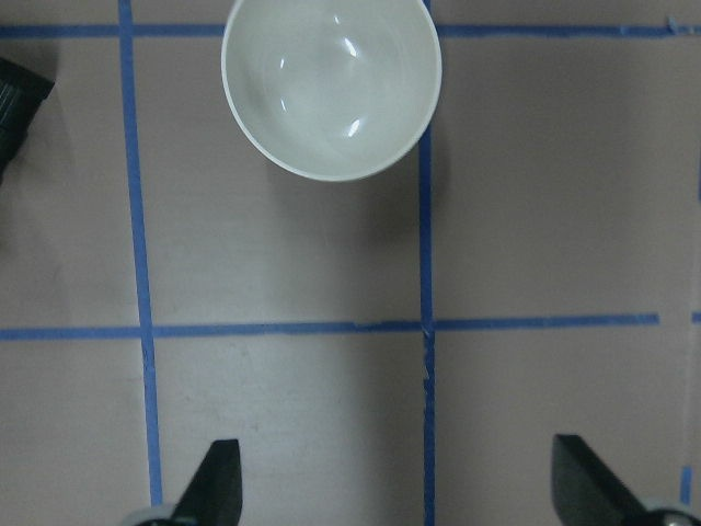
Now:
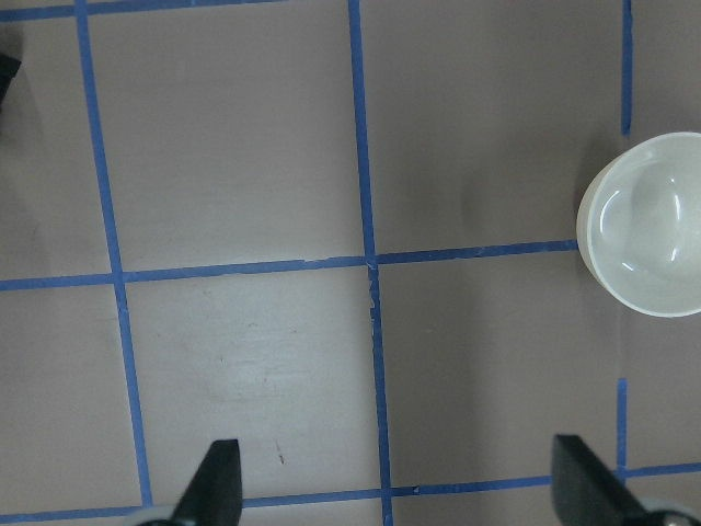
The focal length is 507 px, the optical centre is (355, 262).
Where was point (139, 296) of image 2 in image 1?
[169, 354]
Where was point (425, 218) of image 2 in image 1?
[492, 285]
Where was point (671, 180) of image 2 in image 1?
out of view
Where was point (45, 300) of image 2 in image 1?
[60, 352]
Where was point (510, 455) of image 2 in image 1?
out of view
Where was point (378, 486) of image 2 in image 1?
out of view
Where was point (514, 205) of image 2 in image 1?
[588, 277]
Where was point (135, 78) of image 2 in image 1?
[183, 111]
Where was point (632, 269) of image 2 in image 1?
out of view
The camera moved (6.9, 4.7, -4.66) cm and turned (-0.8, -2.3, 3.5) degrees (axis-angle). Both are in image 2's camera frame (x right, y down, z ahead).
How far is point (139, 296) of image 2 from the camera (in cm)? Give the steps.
In image 1: (169, 354)
Lens distortion: small
Corrected for the turn = (169, 354) rotated by (0.8, 2.3, -3.5) degrees = (198, 356)
Parallax in y = 356 - 296 = 60 px
Pixels from centre = 356 - 262 = 94 px
Depth = (focal length × move down - pixels from centre × move ahead) / parallax = (507 × 4.7 - 94 × (-4.66)) / 60 = (2382.9 - (-438.04)) / 60 = 2820.94 / 60 = 47.0 cm
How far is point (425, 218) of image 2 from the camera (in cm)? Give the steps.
In image 1: (492, 285)
Lens distortion: small
Corrected for the turn = (492, 285) rotated by (0.8, 2.3, -3.5) degrees = (515, 269)
Parallax in x = 515 - 425 = 90 px
Pixels from centre = 515 - 355 = 160 px
Depth = (focal length × move right - pixels from centre × move ahead) / parallax = (507 × 6.9 - 160 × (-4.66)) / 90 = (3498.3 - (-745.6)) / 90 = 4243.9 / 90 = 47.2 cm
